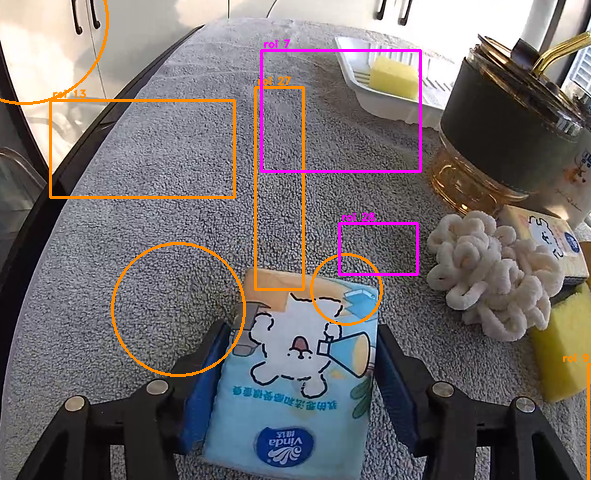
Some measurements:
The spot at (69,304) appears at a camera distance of 118 millimetres.
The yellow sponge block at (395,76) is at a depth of 257 millimetres.
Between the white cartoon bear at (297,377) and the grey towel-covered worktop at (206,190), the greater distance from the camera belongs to the grey towel-covered worktop.
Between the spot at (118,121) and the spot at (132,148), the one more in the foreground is the spot at (132,148).
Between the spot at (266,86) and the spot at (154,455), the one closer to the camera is the spot at (154,455).
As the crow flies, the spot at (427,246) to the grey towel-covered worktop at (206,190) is 135 millimetres.
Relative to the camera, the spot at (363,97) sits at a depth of 227 millimetres.
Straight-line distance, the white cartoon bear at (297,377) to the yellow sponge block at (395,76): 289 millimetres.
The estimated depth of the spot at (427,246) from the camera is 161 millimetres.
